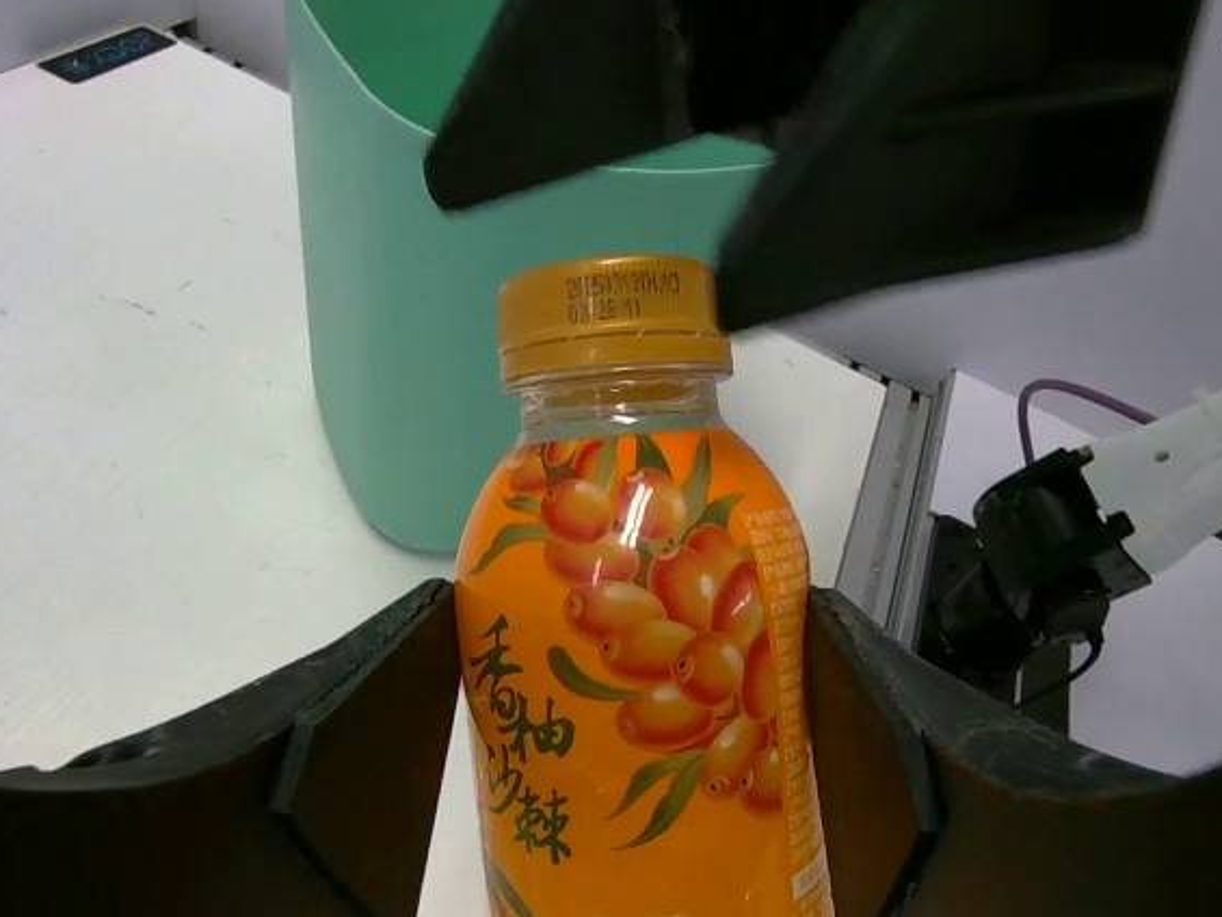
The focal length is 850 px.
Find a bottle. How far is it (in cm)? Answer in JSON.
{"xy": [632, 587], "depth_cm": 12.3}
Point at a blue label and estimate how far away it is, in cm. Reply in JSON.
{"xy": [139, 42], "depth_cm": 68.8}
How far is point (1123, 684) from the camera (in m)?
0.579
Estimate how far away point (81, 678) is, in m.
0.382
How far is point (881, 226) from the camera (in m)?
0.124
